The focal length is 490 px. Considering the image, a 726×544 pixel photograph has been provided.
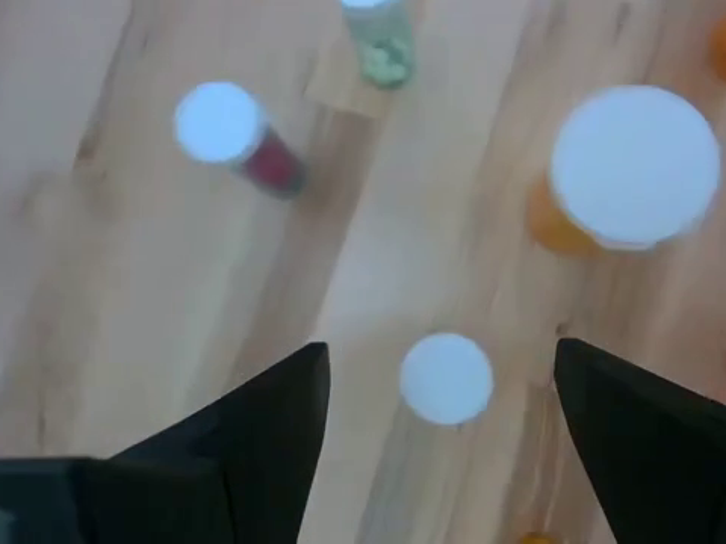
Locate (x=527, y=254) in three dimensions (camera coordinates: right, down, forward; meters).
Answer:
(0.068, -0.007, 0.198)

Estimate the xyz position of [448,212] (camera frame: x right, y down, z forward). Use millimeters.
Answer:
(36, -25, 205)

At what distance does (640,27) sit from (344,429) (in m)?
0.210

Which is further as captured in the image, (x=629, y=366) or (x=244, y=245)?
(x=244, y=245)

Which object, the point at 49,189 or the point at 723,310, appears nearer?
the point at 723,310

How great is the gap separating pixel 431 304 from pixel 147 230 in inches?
5.17

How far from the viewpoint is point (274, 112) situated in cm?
22.0

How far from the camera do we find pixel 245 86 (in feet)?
0.732

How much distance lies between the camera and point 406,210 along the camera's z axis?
0.208 m

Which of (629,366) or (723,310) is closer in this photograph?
(629,366)

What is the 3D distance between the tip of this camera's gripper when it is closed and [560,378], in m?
0.026

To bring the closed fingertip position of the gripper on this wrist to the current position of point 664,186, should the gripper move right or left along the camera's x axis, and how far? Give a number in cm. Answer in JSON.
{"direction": "right", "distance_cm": 6.6}

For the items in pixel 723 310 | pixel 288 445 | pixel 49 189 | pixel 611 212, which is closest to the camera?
pixel 288 445

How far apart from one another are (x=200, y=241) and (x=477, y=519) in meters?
0.166

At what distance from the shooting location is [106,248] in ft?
0.750

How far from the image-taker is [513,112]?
203mm

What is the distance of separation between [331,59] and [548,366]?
0.528 feet

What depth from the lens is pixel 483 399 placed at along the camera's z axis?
138 millimetres

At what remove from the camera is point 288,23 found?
0.222 metres

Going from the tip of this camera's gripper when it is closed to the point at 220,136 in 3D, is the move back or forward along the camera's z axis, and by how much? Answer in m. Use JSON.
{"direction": "forward", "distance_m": 0.049}

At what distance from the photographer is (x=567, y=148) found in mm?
134

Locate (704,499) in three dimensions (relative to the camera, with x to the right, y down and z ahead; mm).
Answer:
(43, 28, 58)

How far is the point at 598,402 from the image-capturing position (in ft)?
0.272

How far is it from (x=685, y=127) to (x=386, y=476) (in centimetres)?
16.4

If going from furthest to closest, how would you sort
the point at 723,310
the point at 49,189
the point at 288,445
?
the point at 49,189 > the point at 723,310 > the point at 288,445

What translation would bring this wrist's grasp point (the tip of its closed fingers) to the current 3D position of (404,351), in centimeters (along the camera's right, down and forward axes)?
(0.0, 1.3, 9.5)

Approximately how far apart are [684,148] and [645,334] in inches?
3.44
